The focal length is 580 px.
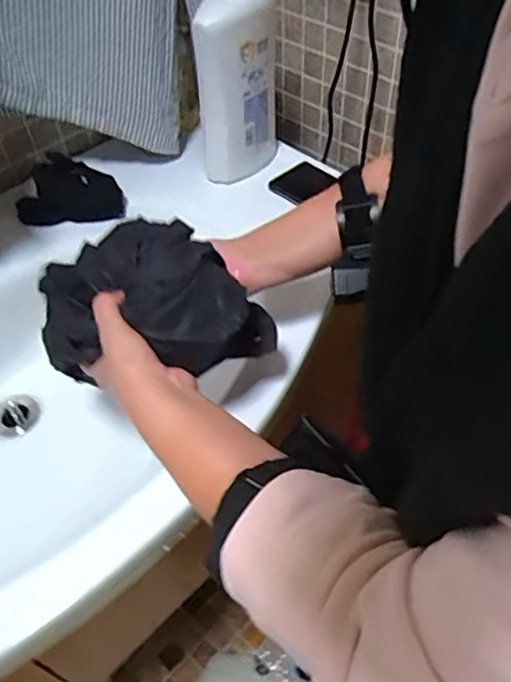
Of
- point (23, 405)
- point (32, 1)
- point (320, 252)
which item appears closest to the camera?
point (320, 252)

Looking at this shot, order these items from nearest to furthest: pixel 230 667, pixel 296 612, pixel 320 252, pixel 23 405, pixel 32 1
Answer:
pixel 296 612 → pixel 320 252 → pixel 32 1 → pixel 23 405 → pixel 230 667

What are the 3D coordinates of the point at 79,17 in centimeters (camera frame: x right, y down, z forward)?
(-20.8, -38.3, 71.0)

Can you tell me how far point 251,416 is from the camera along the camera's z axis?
552 mm

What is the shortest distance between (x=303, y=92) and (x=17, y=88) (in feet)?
1.48

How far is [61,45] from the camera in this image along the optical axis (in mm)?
722

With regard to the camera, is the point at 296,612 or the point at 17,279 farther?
the point at 17,279

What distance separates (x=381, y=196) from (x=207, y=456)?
26.7cm

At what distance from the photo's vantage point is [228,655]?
124.4 centimetres

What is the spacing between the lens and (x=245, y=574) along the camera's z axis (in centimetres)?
29.6

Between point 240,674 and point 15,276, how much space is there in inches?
37.62

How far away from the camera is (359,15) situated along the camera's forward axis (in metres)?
0.81

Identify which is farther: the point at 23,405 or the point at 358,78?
the point at 358,78

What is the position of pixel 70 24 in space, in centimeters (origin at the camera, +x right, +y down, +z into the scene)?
(-21.9, -37.4, 71.0)

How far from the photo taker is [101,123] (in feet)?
2.57

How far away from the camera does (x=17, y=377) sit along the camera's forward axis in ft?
2.52

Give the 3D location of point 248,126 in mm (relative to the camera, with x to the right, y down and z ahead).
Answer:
(-8, -279, 769)

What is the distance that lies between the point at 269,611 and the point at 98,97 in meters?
0.69

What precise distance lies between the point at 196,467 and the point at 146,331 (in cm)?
12.2

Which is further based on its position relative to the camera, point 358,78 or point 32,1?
point 358,78

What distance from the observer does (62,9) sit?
69.6cm

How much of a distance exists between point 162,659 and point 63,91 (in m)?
1.13

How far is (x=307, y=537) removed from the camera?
29.5cm
